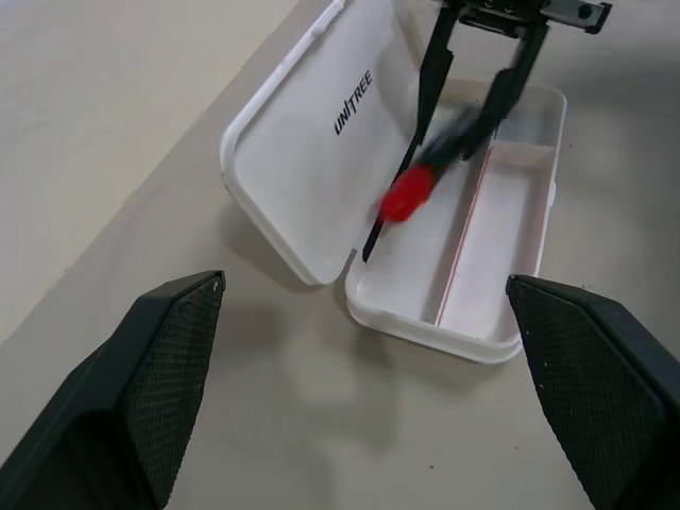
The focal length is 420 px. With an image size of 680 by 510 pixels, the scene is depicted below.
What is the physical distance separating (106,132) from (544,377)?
1.370 ft

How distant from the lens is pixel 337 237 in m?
0.227

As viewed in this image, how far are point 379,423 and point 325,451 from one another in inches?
1.05

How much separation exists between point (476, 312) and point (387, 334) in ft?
0.148

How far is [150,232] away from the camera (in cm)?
29.4

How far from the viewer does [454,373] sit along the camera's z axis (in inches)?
7.64

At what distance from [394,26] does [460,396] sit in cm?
21.0

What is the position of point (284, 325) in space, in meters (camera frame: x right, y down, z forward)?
(-0.030, 0.037, 0.224)

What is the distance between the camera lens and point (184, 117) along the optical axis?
37.6 centimetres

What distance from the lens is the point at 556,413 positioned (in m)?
0.080

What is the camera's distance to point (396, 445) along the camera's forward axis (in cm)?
18.0

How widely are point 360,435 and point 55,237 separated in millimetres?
269

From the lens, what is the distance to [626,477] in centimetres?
6.3

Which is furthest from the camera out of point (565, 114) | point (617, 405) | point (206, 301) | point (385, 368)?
point (565, 114)

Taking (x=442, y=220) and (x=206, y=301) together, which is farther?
(x=442, y=220)

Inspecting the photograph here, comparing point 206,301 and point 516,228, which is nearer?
point 206,301

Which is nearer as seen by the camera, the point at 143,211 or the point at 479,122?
the point at 479,122

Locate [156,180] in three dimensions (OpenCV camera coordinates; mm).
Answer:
(-144, -60, 328)

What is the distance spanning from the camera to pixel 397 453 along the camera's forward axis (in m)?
0.178

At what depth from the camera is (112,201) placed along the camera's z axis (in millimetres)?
322

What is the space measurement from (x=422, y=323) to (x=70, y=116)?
0.408m

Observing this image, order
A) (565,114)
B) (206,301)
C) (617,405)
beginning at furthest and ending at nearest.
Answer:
1. (565,114)
2. (206,301)
3. (617,405)

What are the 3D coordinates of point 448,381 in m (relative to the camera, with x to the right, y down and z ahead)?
(0.050, 0.058, 0.192)
